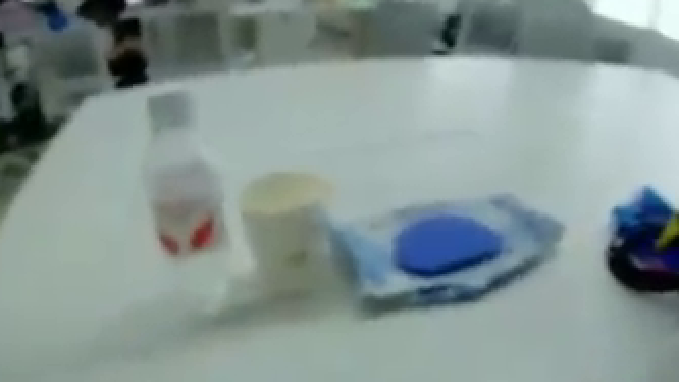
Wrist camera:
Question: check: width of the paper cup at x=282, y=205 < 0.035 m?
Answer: no

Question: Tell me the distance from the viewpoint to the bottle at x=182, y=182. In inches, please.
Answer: around 11.7 in

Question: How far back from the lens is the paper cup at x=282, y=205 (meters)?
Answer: around 0.311 m

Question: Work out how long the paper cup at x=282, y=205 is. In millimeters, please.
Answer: around 96 mm

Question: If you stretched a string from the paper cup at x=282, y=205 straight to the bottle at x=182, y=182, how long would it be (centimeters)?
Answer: around 7.8 cm

